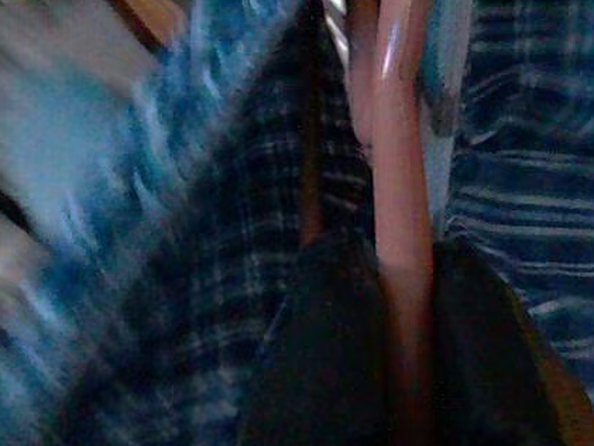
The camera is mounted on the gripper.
> So how far away from us is pixel 383,318 in this picture?
Roughly 70 millimeters.
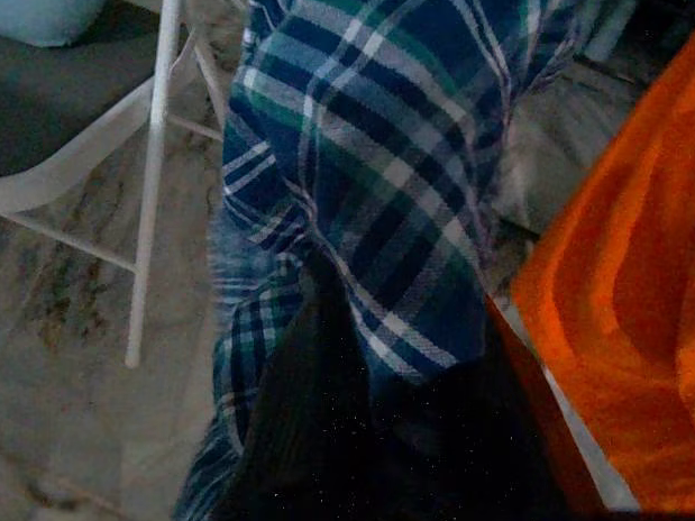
> So how far away from us is pixel 400,416 in this picture?
Roughly 59 millimeters.
